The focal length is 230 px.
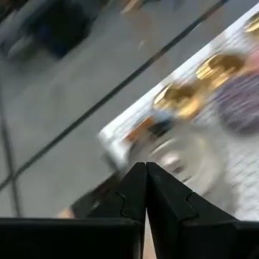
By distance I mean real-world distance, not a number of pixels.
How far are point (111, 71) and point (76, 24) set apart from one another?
92.5cm

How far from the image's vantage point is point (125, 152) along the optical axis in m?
0.310

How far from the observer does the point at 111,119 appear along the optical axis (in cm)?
183.3

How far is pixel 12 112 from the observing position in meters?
2.536

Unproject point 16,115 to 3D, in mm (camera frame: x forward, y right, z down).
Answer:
(2463, -1213, -151)

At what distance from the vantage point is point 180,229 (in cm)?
5.9

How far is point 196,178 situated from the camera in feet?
0.821

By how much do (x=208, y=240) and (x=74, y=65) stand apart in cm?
264.3

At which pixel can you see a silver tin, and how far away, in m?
(181,159), 0.261 m

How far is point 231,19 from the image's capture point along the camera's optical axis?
1.861 metres

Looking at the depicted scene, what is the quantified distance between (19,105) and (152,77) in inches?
62.16

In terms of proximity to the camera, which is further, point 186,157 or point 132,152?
point 132,152

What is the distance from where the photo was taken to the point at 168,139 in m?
0.277

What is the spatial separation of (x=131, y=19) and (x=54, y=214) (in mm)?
2072

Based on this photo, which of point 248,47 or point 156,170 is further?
point 248,47

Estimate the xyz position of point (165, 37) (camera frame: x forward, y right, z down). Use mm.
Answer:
(2097, 323, -826)

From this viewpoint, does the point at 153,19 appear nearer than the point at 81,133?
No

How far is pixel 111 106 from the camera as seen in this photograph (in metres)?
1.914
